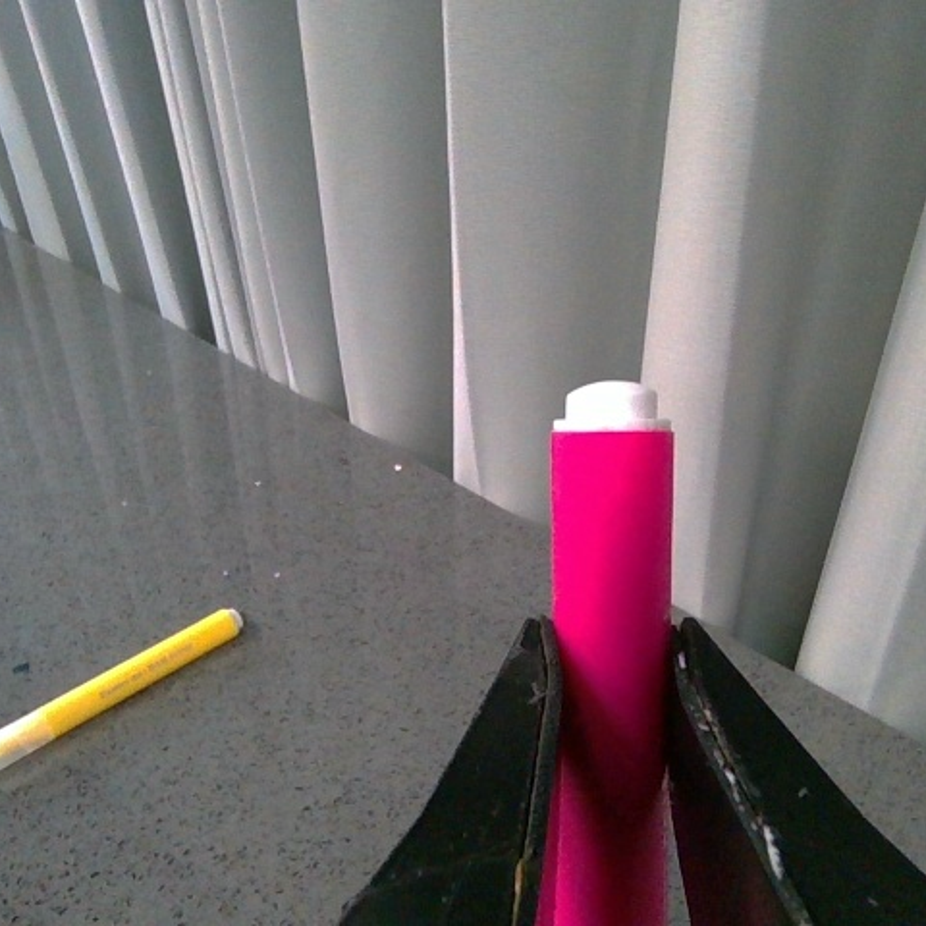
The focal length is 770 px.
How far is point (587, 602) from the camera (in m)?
0.09
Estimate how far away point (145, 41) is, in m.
0.68
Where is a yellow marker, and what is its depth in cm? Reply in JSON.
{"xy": [20, 737], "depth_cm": 33.4}
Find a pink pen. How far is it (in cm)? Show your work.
Position in the image: (612, 448)
Opposite edges: (559, 653), (665, 655)
Apparent size = √((665 - 559)² + (655 - 653)²) = 106 px
True size ≈ 1.2 cm
Distance = focal length · true size / apparent size = 770 · 1.2 / 106 = 8.7 cm
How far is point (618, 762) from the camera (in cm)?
8.9
